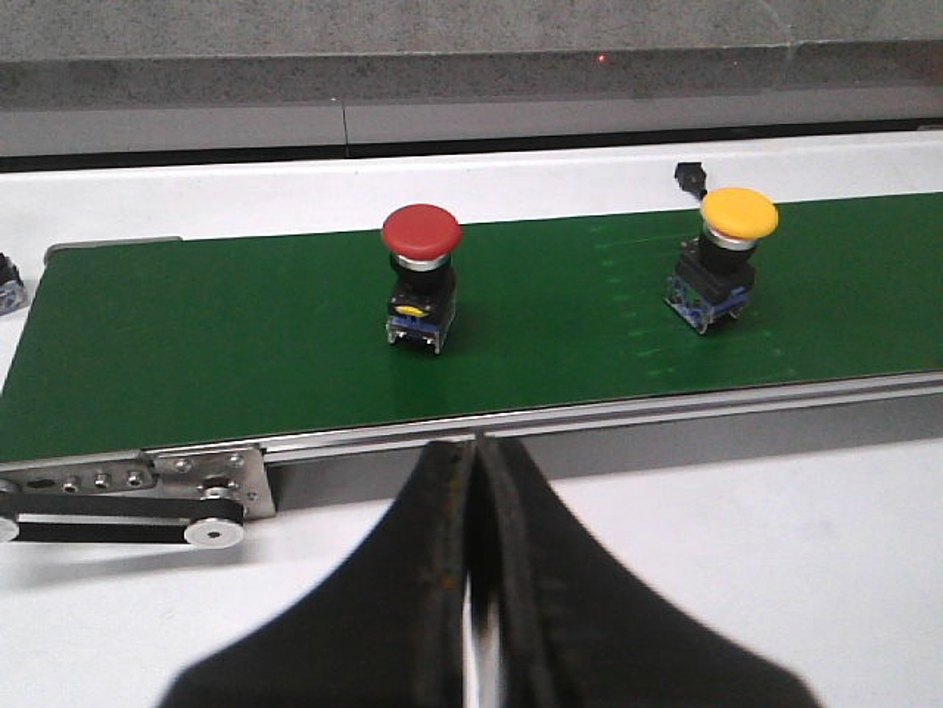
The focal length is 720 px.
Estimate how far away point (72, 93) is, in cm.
55.1
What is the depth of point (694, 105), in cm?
63.6
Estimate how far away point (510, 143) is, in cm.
64.3
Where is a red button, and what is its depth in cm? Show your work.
Location: (420, 232)
Edge pixels: (382, 232), (460, 232)
Size in the image = 460 − 382 = 78 px
Actual size ≈ 3.7 cm
Distance = focal length × actual size / size in the image = 720 × 3.7 / 78 = 34.2 cm
